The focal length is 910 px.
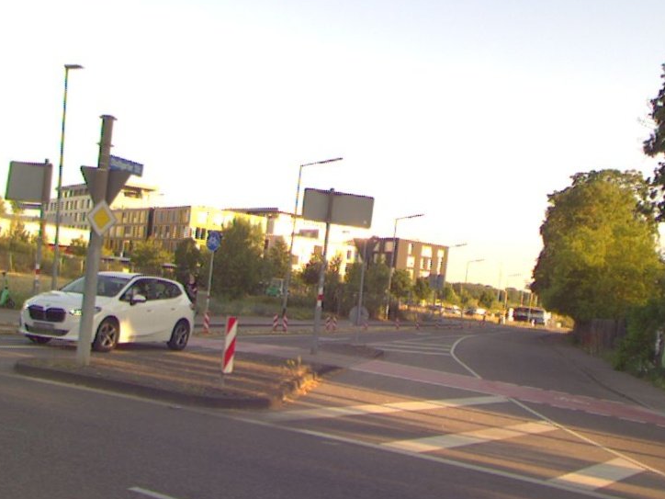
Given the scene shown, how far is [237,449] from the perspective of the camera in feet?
28.8

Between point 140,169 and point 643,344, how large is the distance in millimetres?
26556

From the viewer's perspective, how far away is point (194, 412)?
11.2m

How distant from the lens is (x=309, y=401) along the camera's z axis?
13.8m

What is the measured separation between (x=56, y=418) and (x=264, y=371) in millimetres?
6914

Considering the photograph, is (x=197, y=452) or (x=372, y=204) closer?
(x=197, y=452)

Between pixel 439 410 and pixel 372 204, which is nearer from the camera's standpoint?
pixel 439 410

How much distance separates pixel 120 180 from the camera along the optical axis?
13.9 meters

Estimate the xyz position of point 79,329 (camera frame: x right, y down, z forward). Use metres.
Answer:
(-4.84, 1.49, 17.30)

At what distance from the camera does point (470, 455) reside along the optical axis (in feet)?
34.6

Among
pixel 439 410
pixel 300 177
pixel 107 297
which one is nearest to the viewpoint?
pixel 439 410

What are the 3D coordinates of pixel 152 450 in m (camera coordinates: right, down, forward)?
(-1.66, 1.77, 8.19)

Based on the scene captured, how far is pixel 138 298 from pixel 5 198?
9.95 m

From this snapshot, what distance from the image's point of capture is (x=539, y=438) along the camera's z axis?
42.9ft

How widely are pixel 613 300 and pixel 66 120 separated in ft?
141

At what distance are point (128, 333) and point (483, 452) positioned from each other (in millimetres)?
9558

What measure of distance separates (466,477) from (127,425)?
3586 millimetres

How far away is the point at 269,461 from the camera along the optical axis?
27.4 ft

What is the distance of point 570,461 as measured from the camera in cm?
1113

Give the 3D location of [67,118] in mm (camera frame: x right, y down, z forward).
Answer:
(-9189, -4341, 31800)

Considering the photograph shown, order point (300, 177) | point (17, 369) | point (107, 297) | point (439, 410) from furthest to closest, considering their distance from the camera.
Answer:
point (300, 177), point (107, 297), point (439, 410), point (17, 369)

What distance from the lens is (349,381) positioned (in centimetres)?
1777

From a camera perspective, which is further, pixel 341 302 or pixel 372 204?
pixel 341 302
